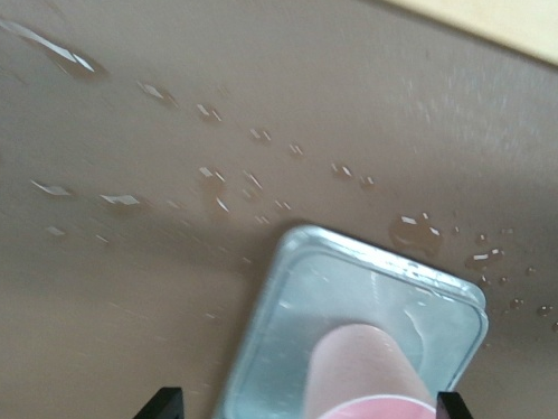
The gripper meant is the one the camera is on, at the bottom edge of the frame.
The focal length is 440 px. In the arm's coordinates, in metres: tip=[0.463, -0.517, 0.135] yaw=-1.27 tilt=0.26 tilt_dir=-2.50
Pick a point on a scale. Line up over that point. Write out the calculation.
Scale: at (302, 315)
Spot straight below the gripper: (305, 297)
Offset right in the image ≈ -0.002 m
Offset up in the image ≈ -0.012 m
Image right, in the arm's axes = (cos(yaw), sin(yaw)) = (cos(-1.27), sin(-1.27)) = (0.296, -0.955)
Image up, in the arm's axes = (-sin(yaw), cos(yaw)) = (0.955, 0.296)
Move = offset right · image right + offset up · image up = -0.002 · (0.296, -0.955) + (-0.012) · (0.955, 0.296) = (-0.012, -0.002) m
Goal = tip + move = (0.463, -0.517) + (-0.012, -0.002) = (0.451, -0.519) m
Length of the move = √((-0.012)² + (-0.002)²) = 0.012 m
Lined up to begin with (within 0.02 m)? 0.012 < 0.02, so yes
